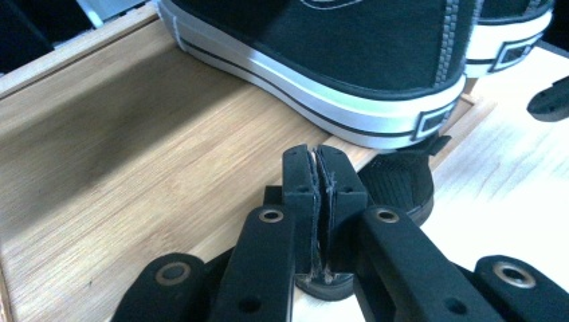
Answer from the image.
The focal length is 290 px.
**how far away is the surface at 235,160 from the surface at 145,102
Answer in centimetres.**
About 8.0cm

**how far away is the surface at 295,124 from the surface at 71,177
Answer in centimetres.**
About 12.7cm

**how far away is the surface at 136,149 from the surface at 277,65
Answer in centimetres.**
About 9.2cm

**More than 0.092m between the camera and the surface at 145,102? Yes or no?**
Yes

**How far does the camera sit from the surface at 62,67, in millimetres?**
About 215mm

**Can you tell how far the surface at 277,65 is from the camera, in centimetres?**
About 15.6cm

